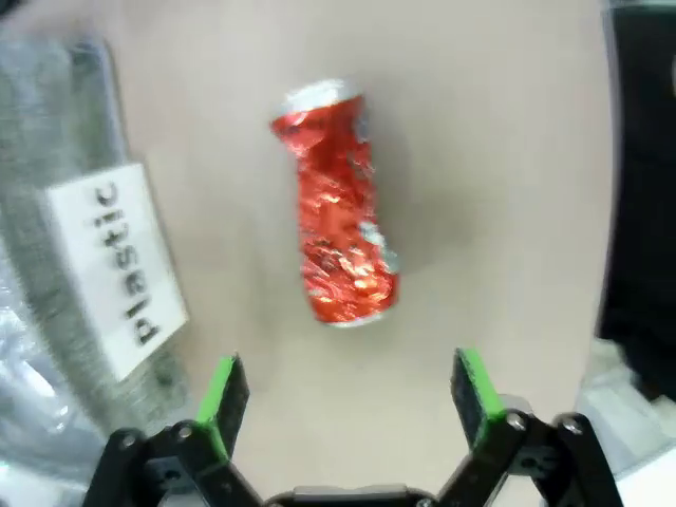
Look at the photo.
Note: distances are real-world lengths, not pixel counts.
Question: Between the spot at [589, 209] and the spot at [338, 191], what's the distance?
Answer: approx. 19.1 cm

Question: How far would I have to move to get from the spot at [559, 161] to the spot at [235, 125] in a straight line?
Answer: approx. 21.1 cm

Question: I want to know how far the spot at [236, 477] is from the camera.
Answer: approx. 8.0 cm

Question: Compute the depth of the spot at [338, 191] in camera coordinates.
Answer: approx. 18.8 cm

